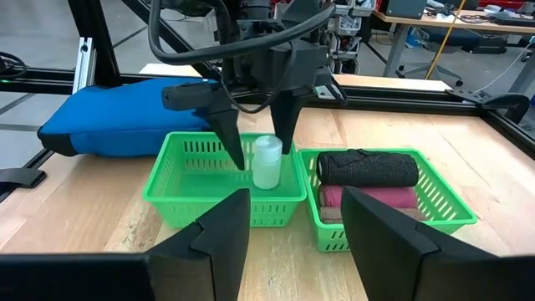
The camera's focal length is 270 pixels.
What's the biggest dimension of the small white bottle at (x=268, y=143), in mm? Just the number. 65
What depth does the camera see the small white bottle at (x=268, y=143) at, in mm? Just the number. 305
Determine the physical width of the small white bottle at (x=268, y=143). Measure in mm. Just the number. 32
